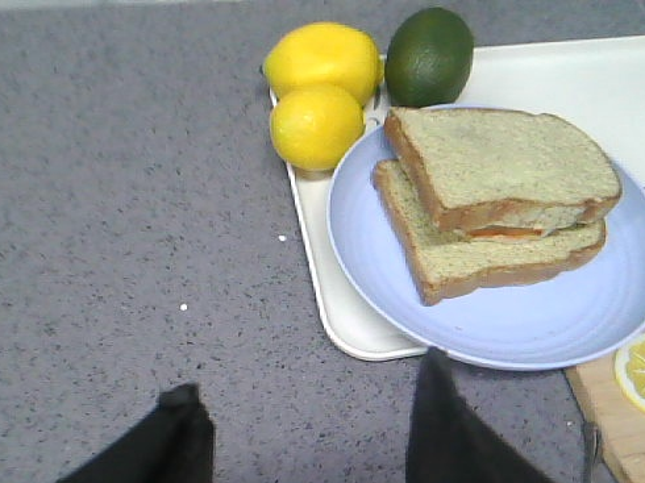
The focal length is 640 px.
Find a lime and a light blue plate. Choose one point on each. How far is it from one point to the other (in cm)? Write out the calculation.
Lime: at (429, 55), depth ≈ 47.3 cm
Light blue plate: at (521, 324), depth ≈ 41.7 cm
Difference across the image ≈ 19.9 cm
Depth difference = 47.3 − 41.7 = 5.6 cm
Straight-line distance = √(difference across the image² + depth difference²) = √(19.9² + 5.6²) = 20.7 cm
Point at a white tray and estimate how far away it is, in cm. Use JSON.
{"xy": [561, 74], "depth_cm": 56.0}
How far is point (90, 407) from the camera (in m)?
0.38
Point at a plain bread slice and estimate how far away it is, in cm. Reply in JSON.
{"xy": [502, 166], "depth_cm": 41.0}
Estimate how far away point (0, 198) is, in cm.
45.2
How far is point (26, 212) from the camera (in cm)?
44.8
